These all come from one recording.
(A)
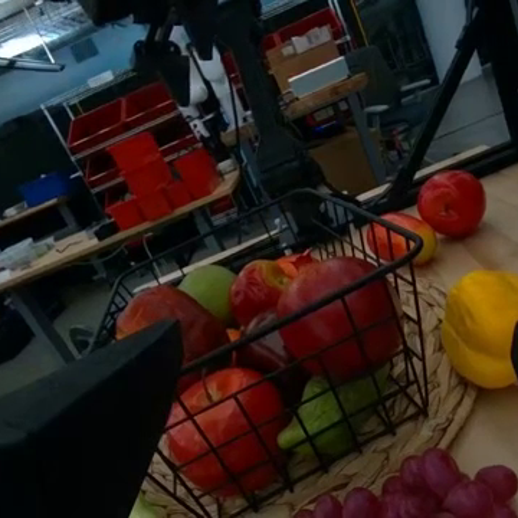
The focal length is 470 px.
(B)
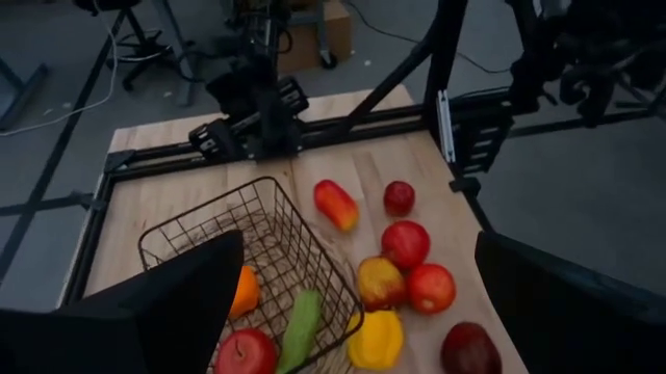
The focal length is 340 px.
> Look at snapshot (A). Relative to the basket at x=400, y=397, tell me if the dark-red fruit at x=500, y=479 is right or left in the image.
right
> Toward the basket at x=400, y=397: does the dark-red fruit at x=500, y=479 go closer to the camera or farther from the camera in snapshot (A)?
farther
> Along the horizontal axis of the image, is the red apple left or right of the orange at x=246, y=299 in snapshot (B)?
right
